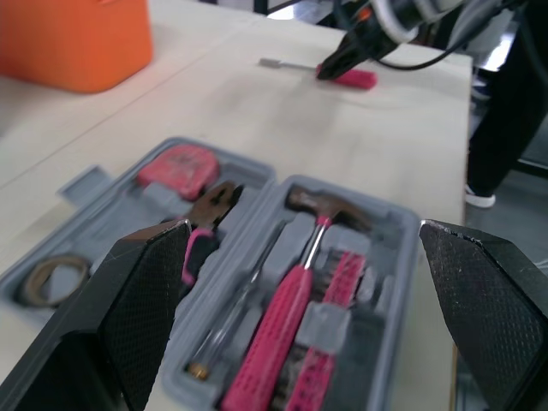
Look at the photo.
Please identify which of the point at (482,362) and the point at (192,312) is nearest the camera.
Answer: the point at (482,362)
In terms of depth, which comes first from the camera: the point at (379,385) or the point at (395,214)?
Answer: the point at (379,385)
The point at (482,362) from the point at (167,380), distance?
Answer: 0.161 m
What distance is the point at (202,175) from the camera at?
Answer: 0.295 m
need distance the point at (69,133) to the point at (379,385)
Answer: 0.382 m
